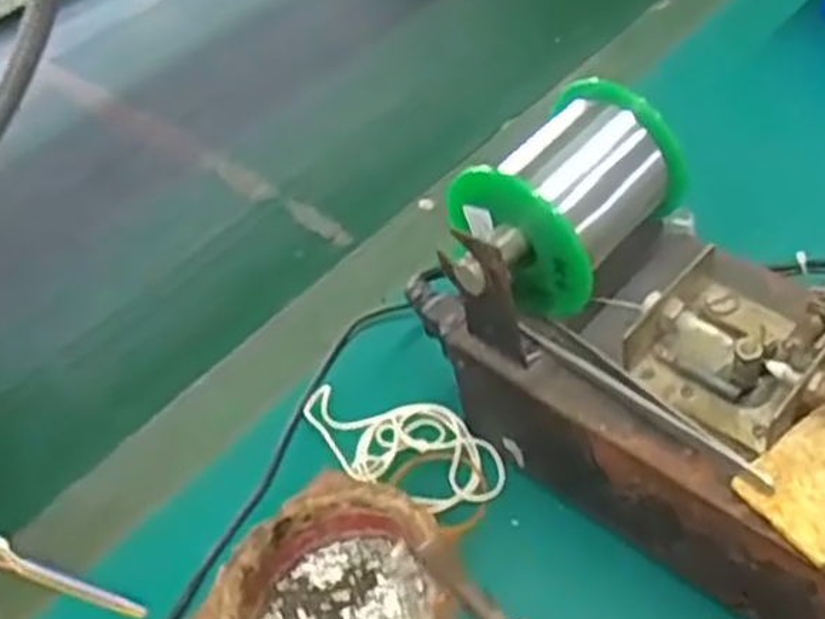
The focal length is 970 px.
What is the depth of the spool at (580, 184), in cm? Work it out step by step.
Edge pixels: (514, 293), (678, 142)
Physical size ≈ 9.1 cm
Size in the image = √((678 − 514)² + (293 − 142)²) = 223 px
Distance from the camera = focal length × physical size ÷ size in the image = 970 × 9.1 ÷ 223 = 39.6 cm
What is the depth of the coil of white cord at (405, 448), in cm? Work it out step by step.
Edge pixels: (307, 400), (504, 488)
Physical size ≈ 9.9 cm
Size in the image = √((504 − 307)² + (488 − 400)²) = 216 px
Distance from the camera = focal length × physical size ÷ size in the image = 970 × 9.9 ÷ 216 = 44.5 cm
